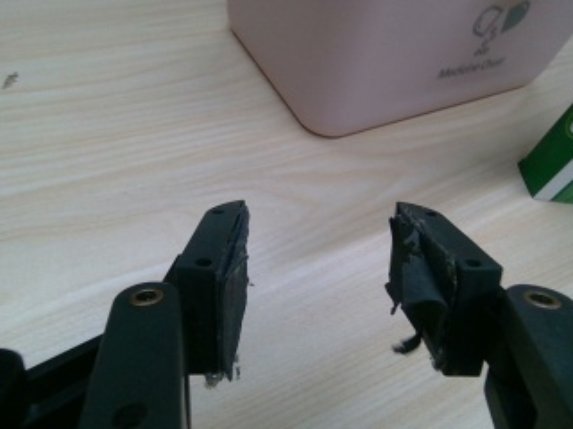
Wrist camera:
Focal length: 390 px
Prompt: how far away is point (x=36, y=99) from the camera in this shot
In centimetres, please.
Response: 22.4 cm.

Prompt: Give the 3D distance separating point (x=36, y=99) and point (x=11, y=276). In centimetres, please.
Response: 11.5 cm.

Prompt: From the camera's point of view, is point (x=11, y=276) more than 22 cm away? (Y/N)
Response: N.

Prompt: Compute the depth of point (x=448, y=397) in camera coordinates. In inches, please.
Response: 6.1 in.

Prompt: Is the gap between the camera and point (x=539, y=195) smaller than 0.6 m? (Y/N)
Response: Y.

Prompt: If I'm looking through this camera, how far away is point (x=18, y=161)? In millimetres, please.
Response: 197 mm.

